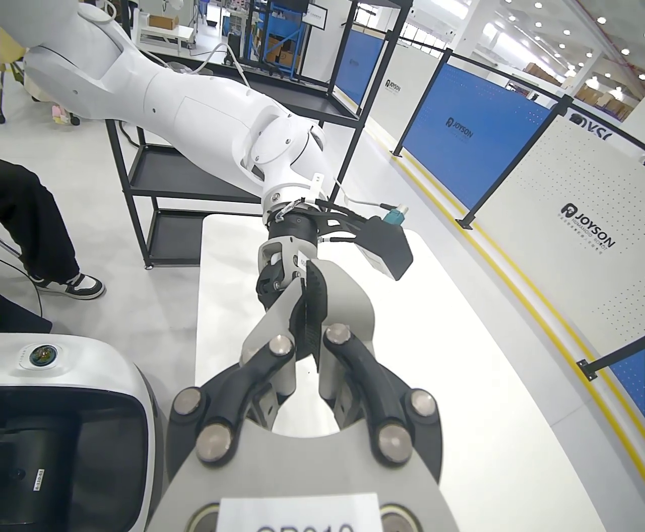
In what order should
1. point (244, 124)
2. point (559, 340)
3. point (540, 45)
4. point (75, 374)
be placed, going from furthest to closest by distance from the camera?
1. point (540, 45)
2. point (559, 340)
3. point (75, 374)
4. point (244, 124)

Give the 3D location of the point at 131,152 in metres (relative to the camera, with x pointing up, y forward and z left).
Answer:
(0.623, 1.365, 1.032)

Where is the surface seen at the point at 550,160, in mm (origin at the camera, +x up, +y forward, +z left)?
(589, 1322, -1389)

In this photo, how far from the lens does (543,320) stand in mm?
1386

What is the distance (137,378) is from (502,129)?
222.5 centimetres

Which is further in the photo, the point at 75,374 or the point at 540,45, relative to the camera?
the point at 540,45

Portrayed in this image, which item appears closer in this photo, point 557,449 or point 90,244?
point 557,449

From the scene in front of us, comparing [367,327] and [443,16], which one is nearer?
[367,327]

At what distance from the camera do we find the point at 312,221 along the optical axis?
0.235m

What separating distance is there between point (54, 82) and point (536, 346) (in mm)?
1979

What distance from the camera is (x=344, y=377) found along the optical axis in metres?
0.077

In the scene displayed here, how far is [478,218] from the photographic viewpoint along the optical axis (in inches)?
68.74

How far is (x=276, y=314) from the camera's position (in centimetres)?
10.1

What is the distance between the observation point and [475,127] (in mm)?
1677

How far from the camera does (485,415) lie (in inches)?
15.27

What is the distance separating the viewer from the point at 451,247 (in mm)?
1679

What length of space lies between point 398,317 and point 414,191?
184.9cm

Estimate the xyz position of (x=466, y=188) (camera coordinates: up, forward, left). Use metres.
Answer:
(0.544, 1.785, -1.150)

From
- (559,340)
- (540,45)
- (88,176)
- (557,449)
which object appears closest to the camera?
(557,449)

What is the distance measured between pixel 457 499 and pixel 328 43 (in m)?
3.350

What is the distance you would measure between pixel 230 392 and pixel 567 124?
202.8 cm

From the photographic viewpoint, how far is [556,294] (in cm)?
137.8
